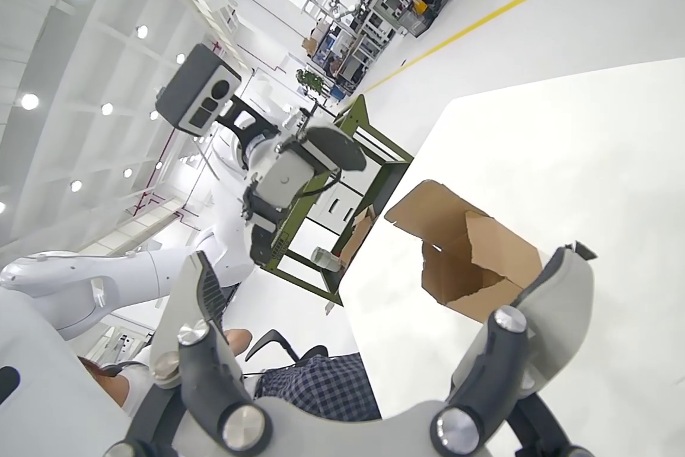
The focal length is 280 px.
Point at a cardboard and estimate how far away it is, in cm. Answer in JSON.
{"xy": [478, 251], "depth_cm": 27.2}
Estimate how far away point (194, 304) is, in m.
0.090
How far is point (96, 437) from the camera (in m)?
0.265
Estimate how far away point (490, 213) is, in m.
0.438
